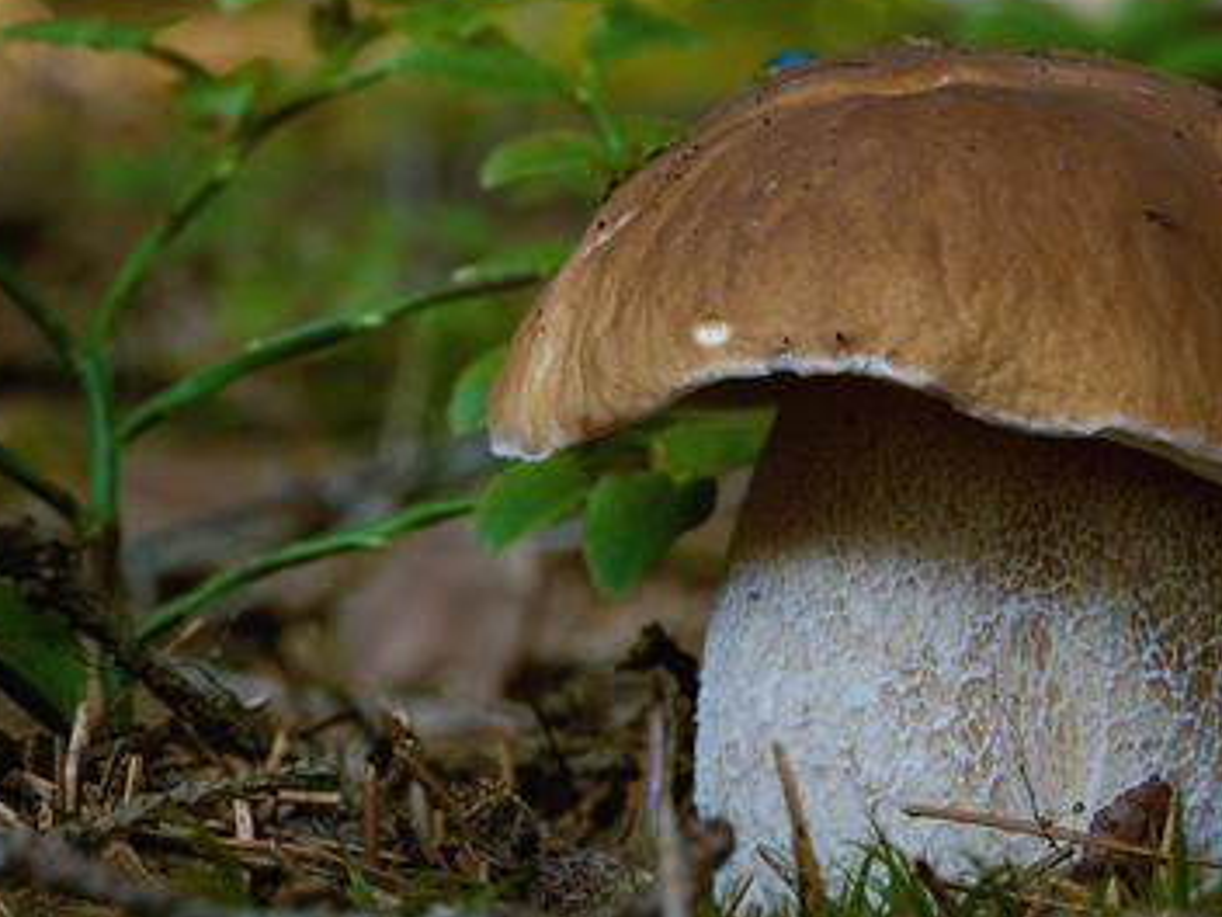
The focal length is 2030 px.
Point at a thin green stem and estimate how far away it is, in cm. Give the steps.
Pixel: (307, 345)
Endpoints: (119, 428), (536, 272)
Apparent size = √((536 - 119)² + (428 - 272)²) = 445 px
Physical size ≈ 3.9 cm
Depth = focal length · physical size / apparent size = 2030 · 3.9 / 445 = 17.8 cm
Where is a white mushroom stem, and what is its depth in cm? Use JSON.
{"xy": [1015, 630], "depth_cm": 15.7}
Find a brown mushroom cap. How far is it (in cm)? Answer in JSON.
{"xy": [1095, 296], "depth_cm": 13.7}
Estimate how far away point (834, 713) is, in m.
0.159
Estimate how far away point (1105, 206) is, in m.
0.140
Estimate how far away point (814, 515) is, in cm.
16.1
